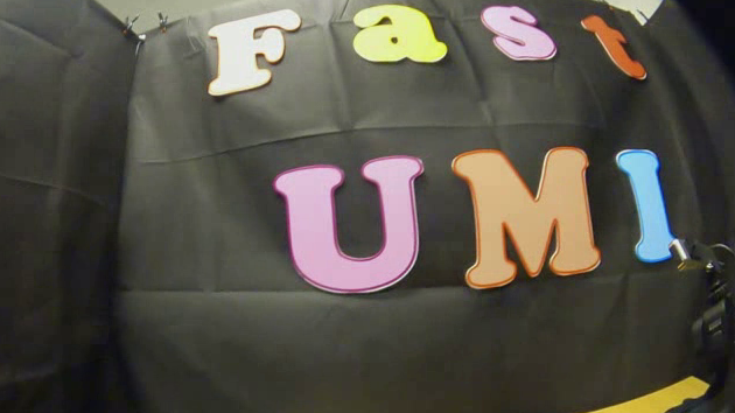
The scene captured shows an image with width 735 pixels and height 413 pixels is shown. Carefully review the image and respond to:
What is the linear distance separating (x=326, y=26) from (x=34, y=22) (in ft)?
2.347

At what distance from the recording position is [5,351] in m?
0.301

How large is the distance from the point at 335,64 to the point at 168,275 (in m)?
0.705

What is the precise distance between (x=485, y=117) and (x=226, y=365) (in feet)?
2.707

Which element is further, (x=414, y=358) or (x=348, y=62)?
(x=348, y=62)

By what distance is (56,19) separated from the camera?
54.2 cm

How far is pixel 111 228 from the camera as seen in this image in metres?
0.698

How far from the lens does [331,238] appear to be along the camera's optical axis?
734 mm

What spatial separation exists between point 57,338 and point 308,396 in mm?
511

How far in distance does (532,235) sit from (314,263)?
1.496 ft

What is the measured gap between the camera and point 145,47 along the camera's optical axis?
0.963 meters

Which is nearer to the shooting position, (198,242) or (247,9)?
(198,242)

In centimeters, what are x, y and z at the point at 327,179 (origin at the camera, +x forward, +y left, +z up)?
(77.0, 8.2, 6.4)

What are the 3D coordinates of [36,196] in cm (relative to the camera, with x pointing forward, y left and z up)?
(45.5, 56.1, 4.7)

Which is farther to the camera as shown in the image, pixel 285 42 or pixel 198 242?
pixel 285 42

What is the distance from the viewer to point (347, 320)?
0.685 m

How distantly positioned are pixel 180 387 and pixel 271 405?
0.217 m

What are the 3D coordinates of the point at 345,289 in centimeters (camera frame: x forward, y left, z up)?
(70.3, 3.8, -18.1)

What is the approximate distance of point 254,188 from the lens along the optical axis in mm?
780

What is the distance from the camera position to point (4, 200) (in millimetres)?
372

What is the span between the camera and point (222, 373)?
0.652 metres
